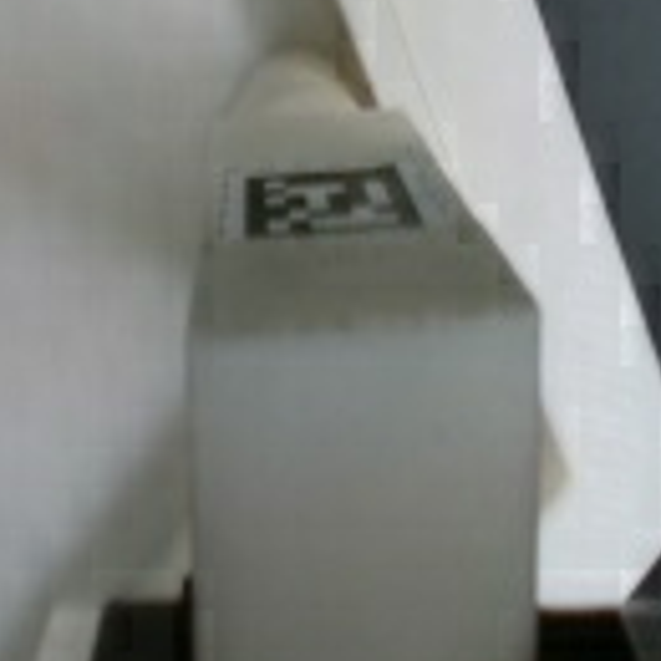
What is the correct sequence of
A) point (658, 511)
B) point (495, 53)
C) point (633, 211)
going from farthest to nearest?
point (633, 211), point (658, 511), point (495, 53)

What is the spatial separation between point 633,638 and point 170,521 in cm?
10.9

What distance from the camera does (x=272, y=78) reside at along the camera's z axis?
149mm

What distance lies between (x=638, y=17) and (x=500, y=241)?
0.168 ft

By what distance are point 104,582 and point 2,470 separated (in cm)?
2.5

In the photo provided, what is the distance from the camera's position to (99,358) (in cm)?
16.1

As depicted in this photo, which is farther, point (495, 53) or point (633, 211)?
point (633, 211)

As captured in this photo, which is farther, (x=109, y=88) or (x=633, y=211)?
(x=633, y=211)

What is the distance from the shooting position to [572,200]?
140 millimetres

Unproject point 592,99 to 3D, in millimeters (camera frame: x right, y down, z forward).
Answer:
(55, -27, 168)

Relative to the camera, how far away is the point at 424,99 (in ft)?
0.437

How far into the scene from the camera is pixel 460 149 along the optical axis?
135 millimetres

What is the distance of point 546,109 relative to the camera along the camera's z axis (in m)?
0.136

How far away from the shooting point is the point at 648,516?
154mm

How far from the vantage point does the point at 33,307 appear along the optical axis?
0.158m

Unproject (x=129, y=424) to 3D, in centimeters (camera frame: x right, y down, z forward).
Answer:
(-4.1, 1.1, 16.5)

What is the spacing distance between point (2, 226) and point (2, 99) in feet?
0.046

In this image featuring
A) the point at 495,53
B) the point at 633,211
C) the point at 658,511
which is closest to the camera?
the point at 495,53

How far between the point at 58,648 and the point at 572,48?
4.96 inches

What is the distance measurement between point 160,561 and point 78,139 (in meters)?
0.053

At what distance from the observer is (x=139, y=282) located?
0.159 m

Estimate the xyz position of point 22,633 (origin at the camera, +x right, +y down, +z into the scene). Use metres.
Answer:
(-0.065, 0.036, 0.171)
